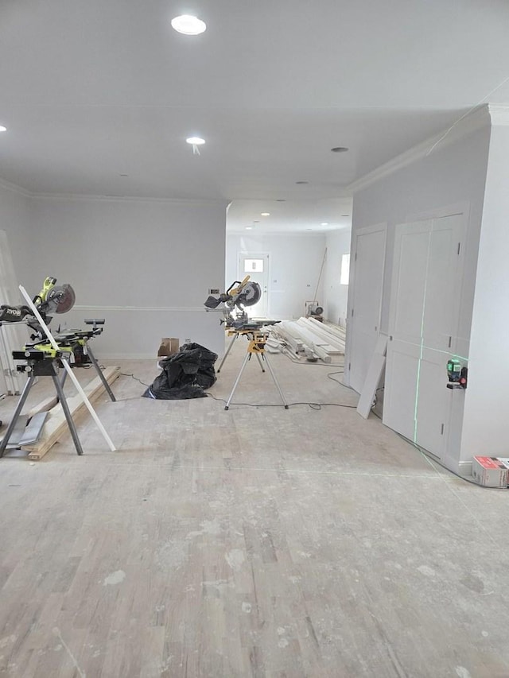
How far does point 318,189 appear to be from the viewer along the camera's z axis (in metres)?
5.60

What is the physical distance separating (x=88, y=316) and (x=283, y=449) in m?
4.51

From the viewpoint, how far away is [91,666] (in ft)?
5.18

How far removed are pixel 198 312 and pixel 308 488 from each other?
4.51m

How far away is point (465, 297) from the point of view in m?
3.09

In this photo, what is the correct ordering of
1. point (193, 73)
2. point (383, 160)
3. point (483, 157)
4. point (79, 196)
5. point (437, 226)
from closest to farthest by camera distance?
point (193, 73) → point (483, 157) → point (437, 226) → point (383, 160) → point (79, 196)

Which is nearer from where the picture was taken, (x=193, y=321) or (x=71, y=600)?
(x=71, y=600)

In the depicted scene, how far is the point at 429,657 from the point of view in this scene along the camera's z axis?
5.43 ft

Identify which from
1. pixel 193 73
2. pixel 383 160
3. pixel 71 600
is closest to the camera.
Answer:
pixel 71 600

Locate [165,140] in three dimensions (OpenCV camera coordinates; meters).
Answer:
(-0.71, -1.59, 3.49)

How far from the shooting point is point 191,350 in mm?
5465

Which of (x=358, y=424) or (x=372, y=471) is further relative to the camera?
(x=358, y=424)

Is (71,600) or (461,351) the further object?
(461,351)

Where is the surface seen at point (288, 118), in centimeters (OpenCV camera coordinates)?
(23, -147, 291)

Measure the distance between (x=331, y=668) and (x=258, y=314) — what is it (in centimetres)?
1063

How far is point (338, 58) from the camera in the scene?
2109mm

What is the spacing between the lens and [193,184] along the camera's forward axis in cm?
544

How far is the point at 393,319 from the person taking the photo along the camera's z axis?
4.12 meters

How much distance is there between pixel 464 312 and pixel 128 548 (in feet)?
8.65

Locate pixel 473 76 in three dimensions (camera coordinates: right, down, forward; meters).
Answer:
(1.16, -1.38, 2.30)

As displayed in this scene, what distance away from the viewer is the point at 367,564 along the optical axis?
7.13ft

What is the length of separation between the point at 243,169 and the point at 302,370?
3.10m

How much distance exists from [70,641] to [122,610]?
22 cm
